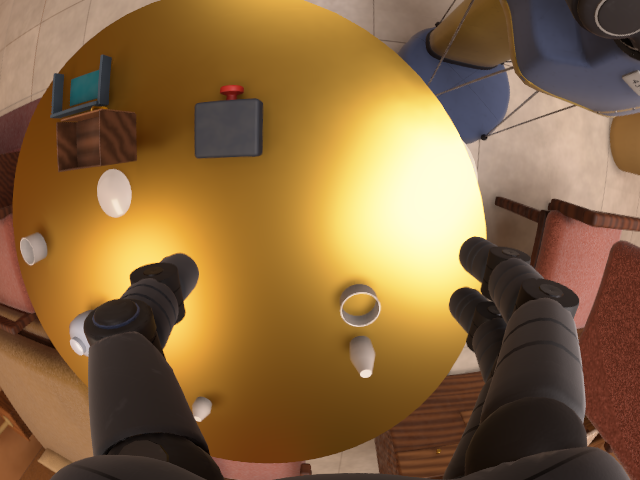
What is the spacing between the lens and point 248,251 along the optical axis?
0.627 meters

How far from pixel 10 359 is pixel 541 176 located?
3.740 metres

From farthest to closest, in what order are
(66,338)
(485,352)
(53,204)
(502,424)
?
(66,338) > (53,204) > (485,352) > (502,424)

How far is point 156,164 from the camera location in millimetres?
569

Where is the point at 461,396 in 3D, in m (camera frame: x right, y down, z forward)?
(0.860, 0.951, 1.483)

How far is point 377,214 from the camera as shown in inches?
23.59

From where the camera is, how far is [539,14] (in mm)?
310

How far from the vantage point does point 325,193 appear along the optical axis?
0.588 meters

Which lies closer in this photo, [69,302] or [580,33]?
[580,33]

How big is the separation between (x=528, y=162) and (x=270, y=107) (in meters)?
1.430

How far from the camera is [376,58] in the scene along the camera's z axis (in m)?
0.502

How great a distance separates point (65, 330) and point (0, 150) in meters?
1.901

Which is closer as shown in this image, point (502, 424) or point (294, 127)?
point (502, 424)

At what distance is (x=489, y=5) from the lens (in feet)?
1.644

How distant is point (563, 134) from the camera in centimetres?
121.2

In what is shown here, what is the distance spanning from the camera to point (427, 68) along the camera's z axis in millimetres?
990

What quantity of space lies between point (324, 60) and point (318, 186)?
0.842 ft

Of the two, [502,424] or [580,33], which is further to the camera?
[580,33]

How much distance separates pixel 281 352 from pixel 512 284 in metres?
0.692

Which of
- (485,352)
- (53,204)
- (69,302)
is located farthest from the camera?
(69,302)

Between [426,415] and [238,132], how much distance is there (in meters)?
1.642

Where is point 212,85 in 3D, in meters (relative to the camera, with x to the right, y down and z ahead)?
(-0.219, -0.315, 0.520)

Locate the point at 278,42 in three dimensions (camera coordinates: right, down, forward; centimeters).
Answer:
(-8.2, -39.2, 49.4)
